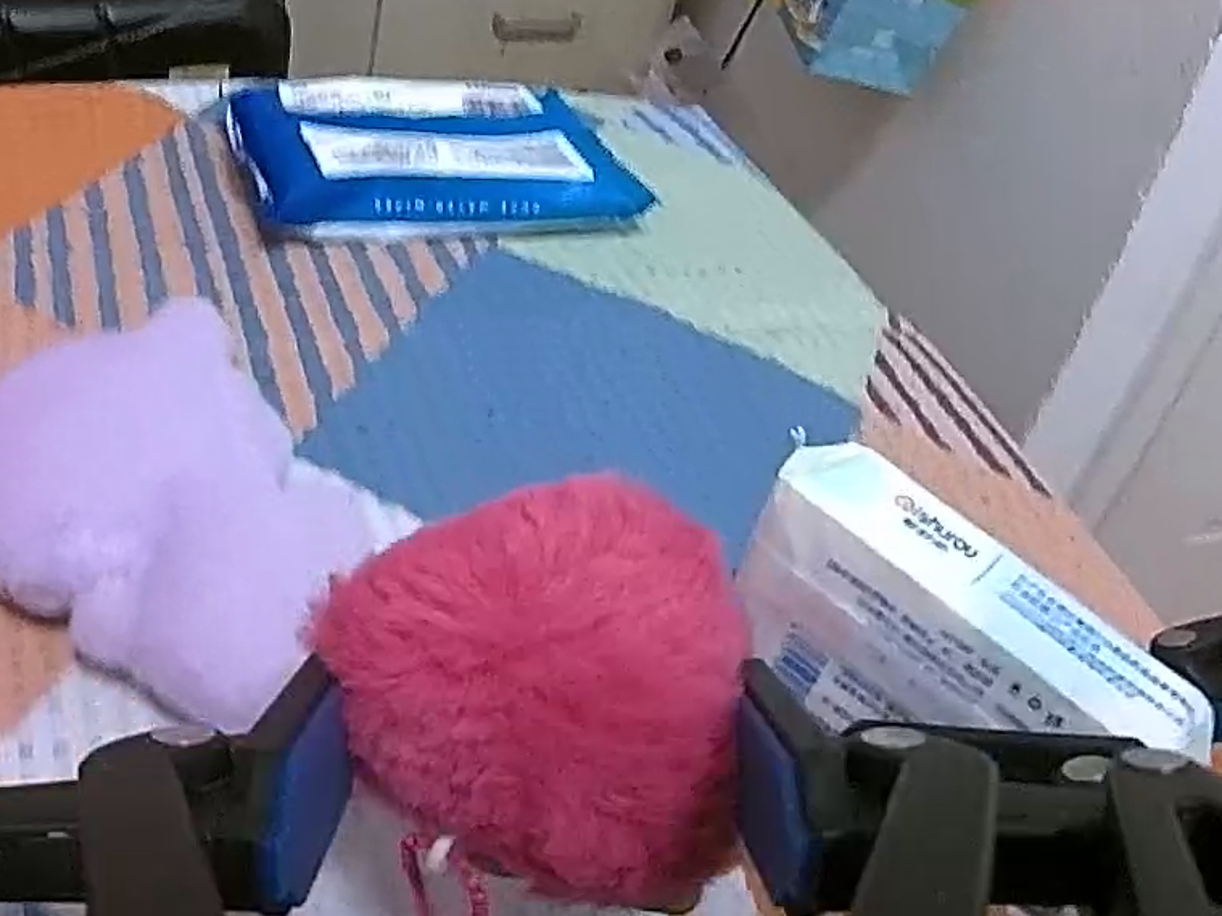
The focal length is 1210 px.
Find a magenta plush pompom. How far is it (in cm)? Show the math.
Pixel: (535, 662)
Endpoints: (371, 777), (744, 640)
Apparent size = √((744 − 371)² + (777 − 640)²) = 397 px
True size ≈ 4.8 cm
Depth = focal length × true size / apparent size = 1210 × 4.8 / 397 = 14.6 cm
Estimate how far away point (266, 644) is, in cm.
20.4
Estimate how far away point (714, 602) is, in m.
0.145
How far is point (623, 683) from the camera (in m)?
0.137
